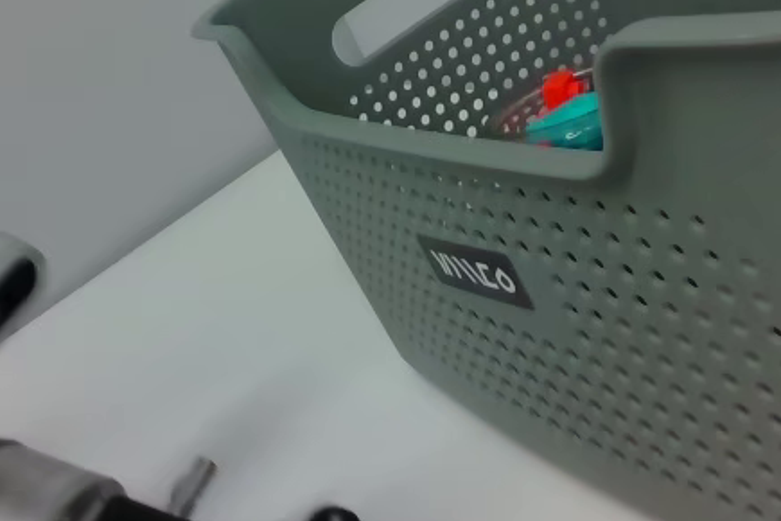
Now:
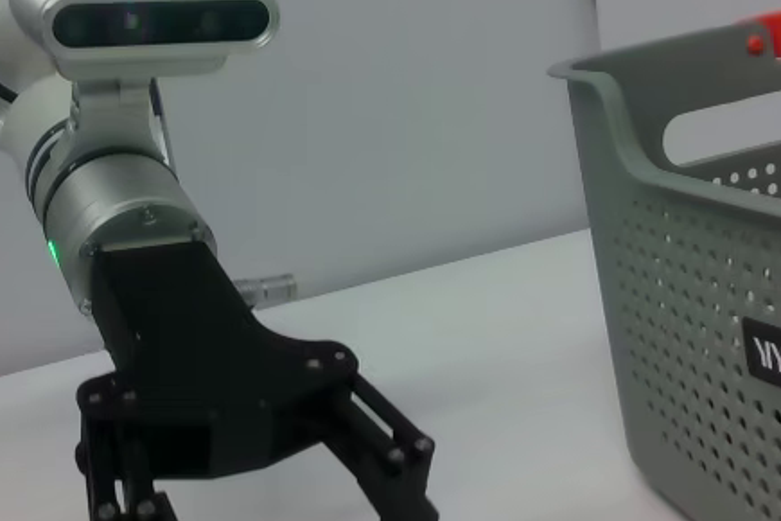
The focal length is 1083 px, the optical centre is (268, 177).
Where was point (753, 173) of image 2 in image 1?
[429, 45]
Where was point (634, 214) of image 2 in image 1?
[308, 151]
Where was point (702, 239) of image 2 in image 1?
[360, 169]
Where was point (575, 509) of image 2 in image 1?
[363, 424]
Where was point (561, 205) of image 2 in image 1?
hidden
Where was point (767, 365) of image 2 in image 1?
[448, 273]
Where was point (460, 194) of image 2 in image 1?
[219, 112]
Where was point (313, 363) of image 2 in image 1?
moved
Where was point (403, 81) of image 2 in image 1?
[121, 23]
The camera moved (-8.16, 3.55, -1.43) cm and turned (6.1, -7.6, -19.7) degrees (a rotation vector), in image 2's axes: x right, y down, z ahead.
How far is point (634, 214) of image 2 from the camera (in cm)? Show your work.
Same point in image 1: (308, 151)
Lens distortion: small
Corrected for the turn = (308, 151) rotated by (-6.1, 7.6, 19.7) degrees = (438, 305)
Parallax in x = 438 - 634 = -196 px
Pixels from centre = 438 - 268 = 170 px
Depth = (focal length × move right - pixels from centre × move ahead) / parallax = (1083 × (-8.16) - 170 × (-1.43)) / (-196) = (-8837.28 - (-243.1)) / (-196) = -8594.18 / (-196) = 43.8 cm
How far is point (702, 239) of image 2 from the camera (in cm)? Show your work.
Same point in image 1: (360, 169)
Lens distortion: small
Corrected for the turn = (360, 169) rotated by (-6.1, 7.6, 19.7) degrees = (483, 341)
Parallax in x = 483 - 702 = -219 px
Pixels from centre = 483 - 268 = 215 px
Depth = (focal length × move right - pixels from centre × move ahead) / parallax = (1083 × (-8.16) - 215 × (-1.43)) / (-219) = (-8837.28 - (-307.45)) / (-219) = -8529.83 / (-219) = 38.9 cm
